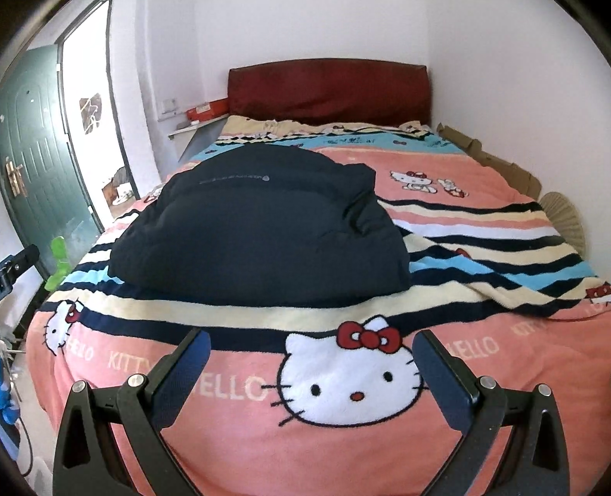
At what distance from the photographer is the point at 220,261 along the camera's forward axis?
303mm

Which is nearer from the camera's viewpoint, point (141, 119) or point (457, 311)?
point (457, 311)

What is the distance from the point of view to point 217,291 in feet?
1.019

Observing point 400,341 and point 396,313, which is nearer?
point 400,341

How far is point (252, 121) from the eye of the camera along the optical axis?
1.502 m

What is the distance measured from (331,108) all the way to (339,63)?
0.358 m

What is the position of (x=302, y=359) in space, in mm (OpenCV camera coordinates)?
(-3, 120, 237)

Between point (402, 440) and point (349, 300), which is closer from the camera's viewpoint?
point (402, 440)

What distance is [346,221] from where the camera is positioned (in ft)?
1.127

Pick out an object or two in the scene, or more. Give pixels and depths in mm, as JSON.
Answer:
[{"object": "jacket", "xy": [260, 225], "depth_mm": 307}]

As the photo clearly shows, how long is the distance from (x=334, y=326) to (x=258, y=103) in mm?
1693

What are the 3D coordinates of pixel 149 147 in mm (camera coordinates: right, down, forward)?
(-972, -640, 1157)

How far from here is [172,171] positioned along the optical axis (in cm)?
140.7

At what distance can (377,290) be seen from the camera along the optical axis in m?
0.298

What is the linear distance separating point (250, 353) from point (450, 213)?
0.556m

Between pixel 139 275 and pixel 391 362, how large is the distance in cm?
37.1

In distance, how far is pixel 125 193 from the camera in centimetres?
226.3

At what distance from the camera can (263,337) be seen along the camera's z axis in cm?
27.0
